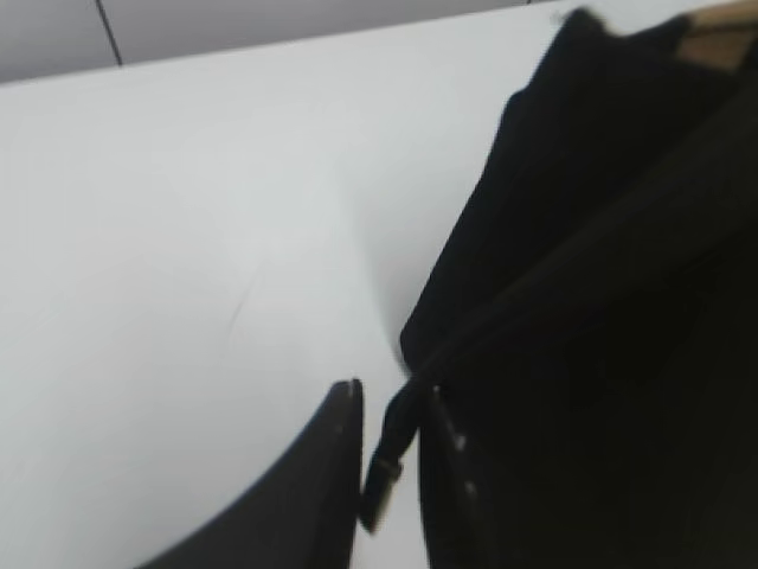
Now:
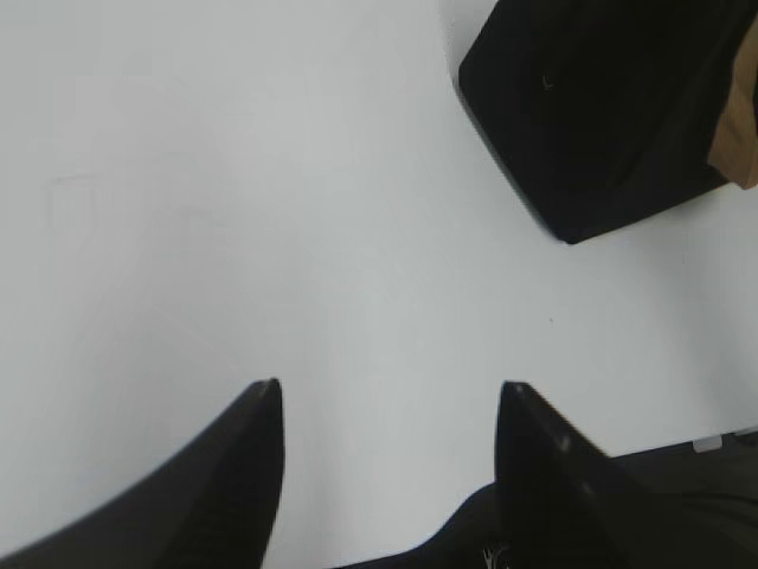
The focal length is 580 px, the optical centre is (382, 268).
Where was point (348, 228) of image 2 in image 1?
out of view
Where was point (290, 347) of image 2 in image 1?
out of view
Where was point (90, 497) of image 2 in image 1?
out of view
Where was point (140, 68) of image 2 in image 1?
out of view
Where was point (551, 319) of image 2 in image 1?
out of view
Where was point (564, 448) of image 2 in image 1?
on the gripper
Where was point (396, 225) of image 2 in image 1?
out of view
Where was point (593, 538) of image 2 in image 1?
on the gripper
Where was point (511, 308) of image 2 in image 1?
out of view
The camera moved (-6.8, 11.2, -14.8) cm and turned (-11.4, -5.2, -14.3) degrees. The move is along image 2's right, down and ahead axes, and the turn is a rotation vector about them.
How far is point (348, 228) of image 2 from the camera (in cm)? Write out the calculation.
Same point in image 1: out of view, so can't triangulate
Depth by eye ≈ 38.3 cm
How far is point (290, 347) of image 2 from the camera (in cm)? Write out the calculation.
Same point in image 1: out of view, so can't triangulate
Depth by eye ≈ 34.8 cm
